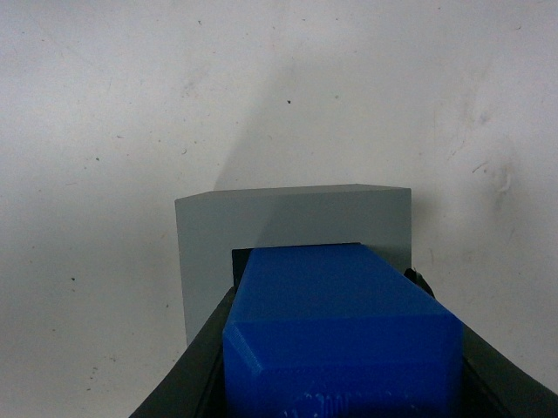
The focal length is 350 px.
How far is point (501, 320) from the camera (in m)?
0.226
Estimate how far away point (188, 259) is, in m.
0.134
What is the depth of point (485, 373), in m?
0.065
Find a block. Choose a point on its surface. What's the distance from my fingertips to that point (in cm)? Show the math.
Where the fingertips would meet: at (306, 291), depth ≈ 10.0 cm
Block: at (330, 335), depth ≈ 6.3 cm
Ahead = object depth - fingertip depth = 6.3 - 10.0 = -3.7 cm
Right of the fingertips ≈ 0.1 cm
Down from the fingertips ≈ 0.0 cm
Distance = sqrt(ahead^2 + right^2 + down^2) = sqrt((-3.7)^2 + 0.1^2 + 0.0^2) = 3.7 cm
